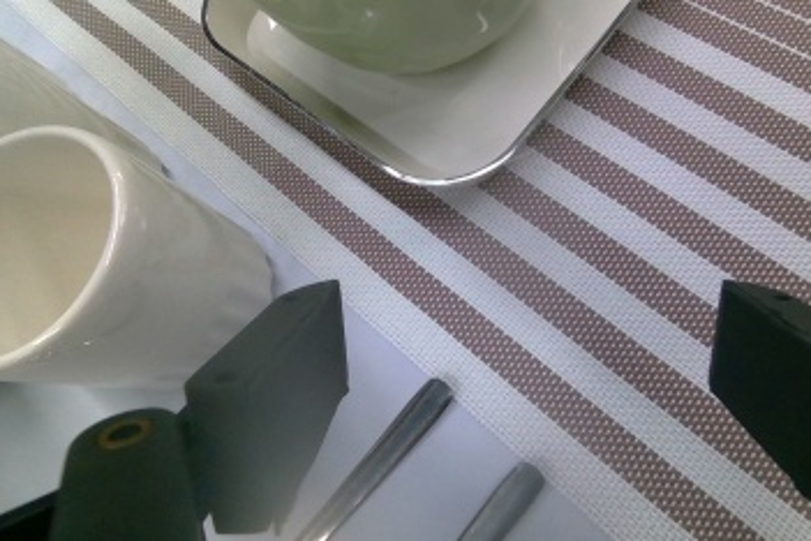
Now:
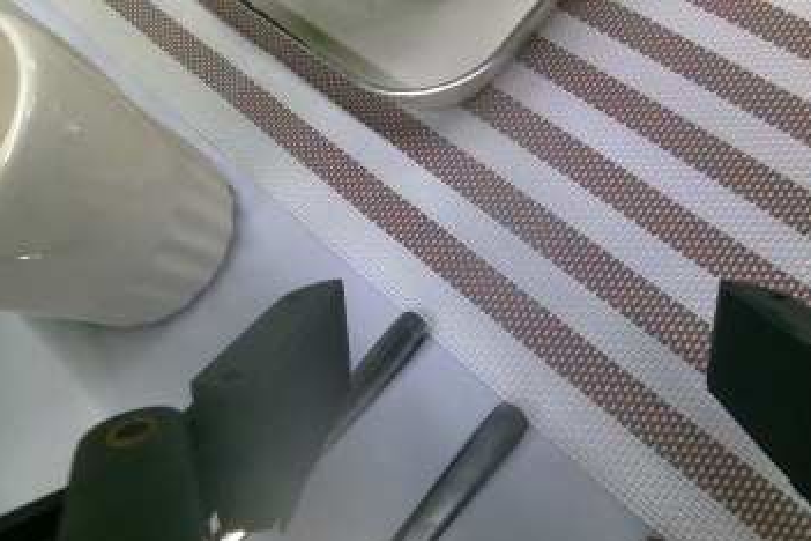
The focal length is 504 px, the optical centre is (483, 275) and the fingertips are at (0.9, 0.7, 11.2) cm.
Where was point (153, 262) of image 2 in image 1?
[207, 337]
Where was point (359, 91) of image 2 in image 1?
[384, 174]
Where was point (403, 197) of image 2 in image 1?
[426, 270]
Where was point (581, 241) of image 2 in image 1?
[588, 313]
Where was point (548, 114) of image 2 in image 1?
[557, 195]
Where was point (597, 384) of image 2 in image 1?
[604, 445]
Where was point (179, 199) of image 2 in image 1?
[231, 281]
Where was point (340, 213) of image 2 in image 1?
[370, 284]
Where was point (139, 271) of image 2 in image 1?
[195, 346]
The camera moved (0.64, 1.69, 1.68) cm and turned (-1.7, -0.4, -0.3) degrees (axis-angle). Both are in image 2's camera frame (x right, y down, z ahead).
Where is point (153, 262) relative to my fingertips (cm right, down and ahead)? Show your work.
In image 1: (207, 337)
Lens distortion: small
With the camera's turn undone = (207, 337) rotated by (1.7, 0.4, 0.3) degrees = (212, 320)
Parallax in x = 212 − 153 = 59 px
Pixels from centre = 212 − 483 = -271 px
Depth = (focal length × move right − pixels from centre × move ahead) / parallax = (504 × 0.64 − (-271) × 1.68) / 59 = (322.56 − (-455.28)) / 59 = 777.84 / 59 = 13.2 cm
Right of the camera = (x − centre x) × depth / focal length = (153 − 483) × 13.2 / 504 = -8.6 cm
Down from the camera = (y − centre y) × depth / focal length = (262 − 275) × 13.2 / 504 = -0.3 cm
Offset = (right, down, depth) − fingertips = (-8.6, -0.3, 13.2) − (0.9, 0.7, 11.2) = (-9.5, -1.0, 2.0) cm
Between the fingers? no
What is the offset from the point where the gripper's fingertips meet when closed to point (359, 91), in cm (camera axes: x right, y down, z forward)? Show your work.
In image 1: (384, 174)
Lens distortion: small
With the camera's turn undone = (384, 174) rotated by (1.7, 0.4, 0.3) degrees = (388, 158)
Parallax in y = 158 − 91 = 67 px
Pixels from centre = 158 − 275 = -117 px
Depth = (focal length × move down − pixels from centre × move ahead) / parallax = (504 × 1.69 − (-117) × 1.68) / 67 = (851.76 − (-196.56)) / 67 = 1048.32 / 67 = 15.6 cm
Right of the camera = (x − centre x) × depth / focal length = (359 − 483) × 15.6 / 504 = -3.8 cm
Down from the camera = (y − centre y) × depth / focal length = (91 − 275) × 15.6 / 504 = -5.7 cm
Offset = (right, down, depth) − fingertips = (-3.8, -5.7, 15.6) − (0.9, 0.7, 11.2) = (-4.7, -6.4, 4.4) cm
Between the fingers? no
